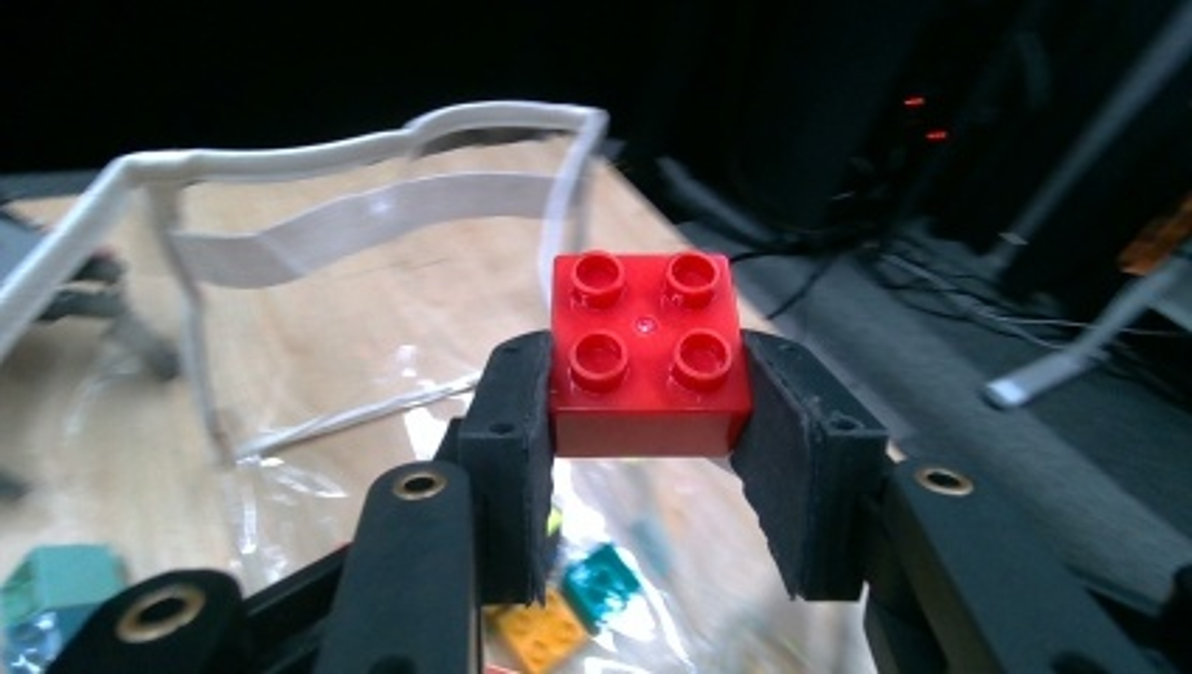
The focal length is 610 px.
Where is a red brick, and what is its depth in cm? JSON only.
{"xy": [645, 355], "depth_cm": 9.7}
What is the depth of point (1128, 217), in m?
1.62
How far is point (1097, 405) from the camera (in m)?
1.59
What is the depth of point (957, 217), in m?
2.04
